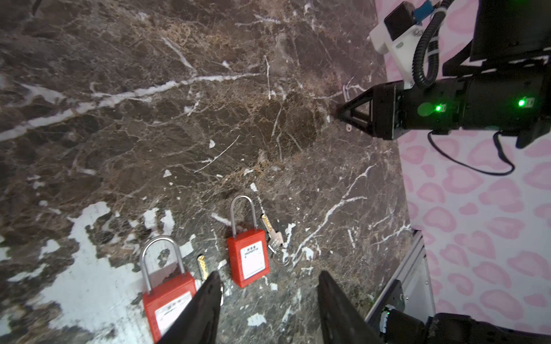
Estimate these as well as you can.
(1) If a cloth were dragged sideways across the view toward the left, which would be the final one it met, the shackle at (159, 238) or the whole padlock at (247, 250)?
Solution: the shackle
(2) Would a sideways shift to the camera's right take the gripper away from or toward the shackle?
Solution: away from
